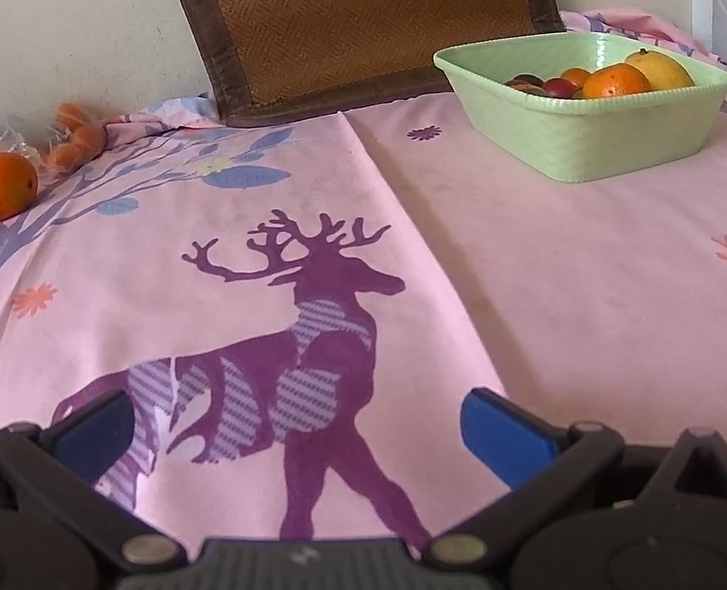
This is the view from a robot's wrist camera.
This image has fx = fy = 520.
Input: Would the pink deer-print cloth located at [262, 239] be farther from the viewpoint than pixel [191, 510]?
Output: Yep.
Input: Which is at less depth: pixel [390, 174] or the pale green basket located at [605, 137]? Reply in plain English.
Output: Between pixel [390, 174] and the pale green basket located at [605, 137], the lens is nearest to the pale green basket located at [605, 137].
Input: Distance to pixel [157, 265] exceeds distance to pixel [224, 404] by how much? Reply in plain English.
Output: The range offset of pixel [157, 265] beyond pixel [224, 404] is 3.3 in.
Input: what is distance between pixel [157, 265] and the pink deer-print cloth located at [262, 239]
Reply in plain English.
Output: The 3D distance between pixel [157, 265] and the pink deer-print cloth located at [262, 239] comes to 2.4 in.
